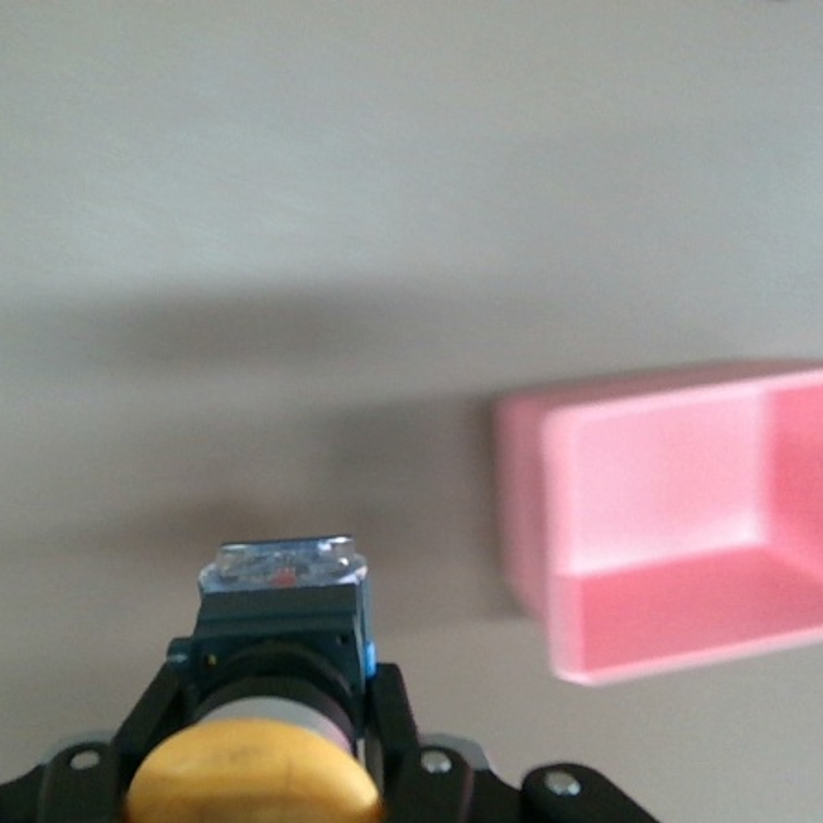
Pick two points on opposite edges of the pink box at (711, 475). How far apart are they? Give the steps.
True size ≈ 12.3 cm
Endpoints: (699, 367), (732, 657)
Apparent size = √((732 − 699)² + (657 − 367)²) = 292 px
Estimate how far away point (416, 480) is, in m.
0.319
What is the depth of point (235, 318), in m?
0.290
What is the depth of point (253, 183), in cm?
27.9
